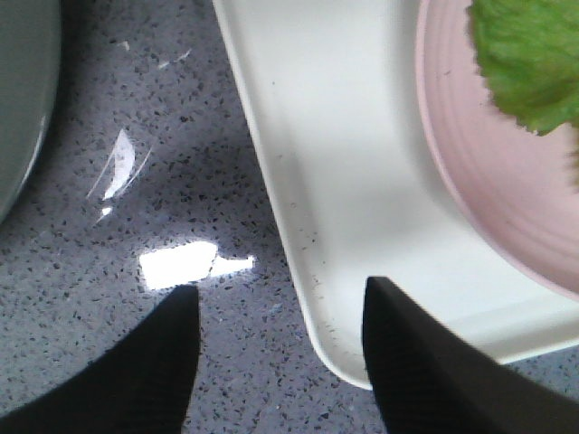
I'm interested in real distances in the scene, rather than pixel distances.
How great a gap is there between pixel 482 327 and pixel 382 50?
124 mm

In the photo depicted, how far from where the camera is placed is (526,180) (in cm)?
18.0

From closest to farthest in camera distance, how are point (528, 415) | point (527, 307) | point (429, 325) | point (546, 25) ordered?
point (528, 415)
point (429, 325)
point (546, 25)
point (527, 307)

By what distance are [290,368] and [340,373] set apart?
0.02 m

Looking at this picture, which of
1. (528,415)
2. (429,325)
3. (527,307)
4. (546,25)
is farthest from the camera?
(527,307)

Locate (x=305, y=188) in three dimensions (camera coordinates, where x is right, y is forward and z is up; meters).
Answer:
(0.012, 0.187, 0.004)

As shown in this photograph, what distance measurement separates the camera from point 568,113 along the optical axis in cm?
15.9

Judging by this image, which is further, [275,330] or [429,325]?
[275,330]

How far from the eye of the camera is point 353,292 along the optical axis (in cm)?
19.1

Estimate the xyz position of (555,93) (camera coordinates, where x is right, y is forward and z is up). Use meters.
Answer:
(0.102, 0.164, 0.039)

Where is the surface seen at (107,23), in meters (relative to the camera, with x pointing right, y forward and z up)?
(-0.070, 0.184, 0.072)

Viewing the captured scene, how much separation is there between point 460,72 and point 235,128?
92mm

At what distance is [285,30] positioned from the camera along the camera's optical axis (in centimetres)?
18.1

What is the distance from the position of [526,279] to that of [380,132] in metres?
0.09

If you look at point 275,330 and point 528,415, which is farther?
point 275,330

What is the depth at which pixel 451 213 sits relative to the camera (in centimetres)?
18.6

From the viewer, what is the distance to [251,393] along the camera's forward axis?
19.9 cm

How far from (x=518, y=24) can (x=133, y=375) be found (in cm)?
17.5

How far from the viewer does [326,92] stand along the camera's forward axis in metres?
0.18

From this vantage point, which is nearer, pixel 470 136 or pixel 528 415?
pixel 528 415

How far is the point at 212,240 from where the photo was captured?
192mm

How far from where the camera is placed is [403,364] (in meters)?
0.09

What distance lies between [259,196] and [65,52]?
9.9 centimetres
